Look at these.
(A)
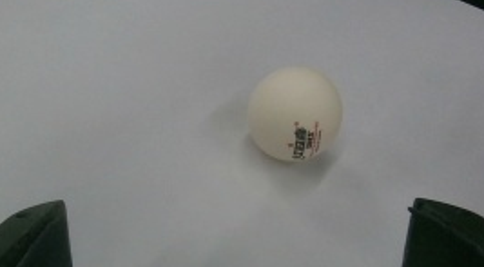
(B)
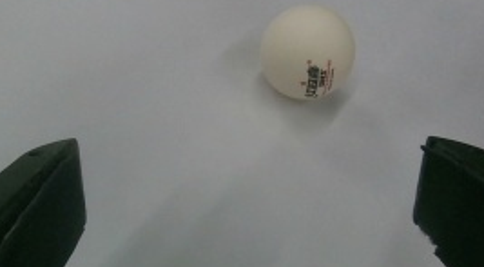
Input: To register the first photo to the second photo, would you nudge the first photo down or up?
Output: Up.
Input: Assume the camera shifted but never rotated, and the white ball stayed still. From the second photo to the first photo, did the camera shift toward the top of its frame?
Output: Yes.
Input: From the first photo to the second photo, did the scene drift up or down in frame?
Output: Up.
